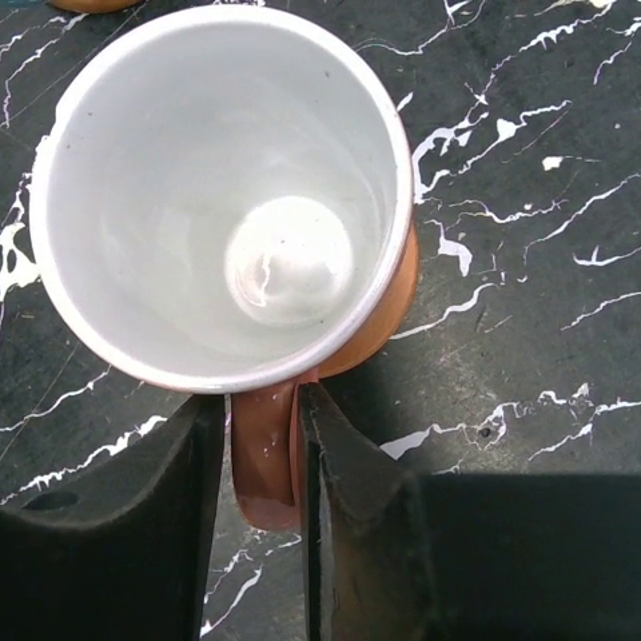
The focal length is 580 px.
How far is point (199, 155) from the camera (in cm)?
14.5
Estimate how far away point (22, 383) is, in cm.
24.3
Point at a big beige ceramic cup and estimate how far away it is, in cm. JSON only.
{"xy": [222, 174], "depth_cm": 15.1}
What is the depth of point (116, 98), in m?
0.12
